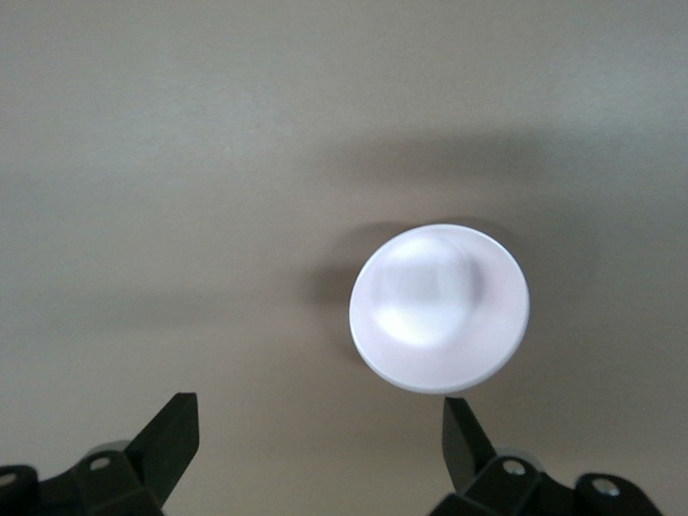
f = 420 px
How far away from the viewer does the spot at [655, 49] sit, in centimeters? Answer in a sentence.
Measured from the camera, the spot at [655, 49] is 27.3 cm away.
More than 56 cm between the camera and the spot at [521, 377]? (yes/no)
No.
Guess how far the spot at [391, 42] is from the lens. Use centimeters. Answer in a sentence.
In camera coordinates, the spot at [391, 42] has a depth of 27.3 cm.
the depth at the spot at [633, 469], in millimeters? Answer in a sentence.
The z-distance from the camera to the spot at [633, 469] is 356 mm.
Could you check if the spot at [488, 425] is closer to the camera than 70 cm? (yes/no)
Yes.
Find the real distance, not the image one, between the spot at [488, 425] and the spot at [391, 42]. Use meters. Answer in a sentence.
A straight line from the spot at [488, 425] to the spot at [391, 42] would be 0.304 m long.
